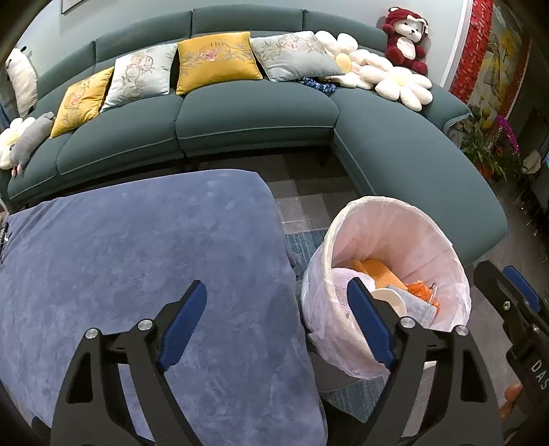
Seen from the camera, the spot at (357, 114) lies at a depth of 75.6 cm.
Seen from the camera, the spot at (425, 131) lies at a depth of 75.1 cm.
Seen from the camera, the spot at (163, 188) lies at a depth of 38.0 cm.
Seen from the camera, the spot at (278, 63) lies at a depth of 82.3 cm.
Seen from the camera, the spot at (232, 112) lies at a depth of 73.0 cm.
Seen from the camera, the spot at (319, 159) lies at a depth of 112.8 cm.
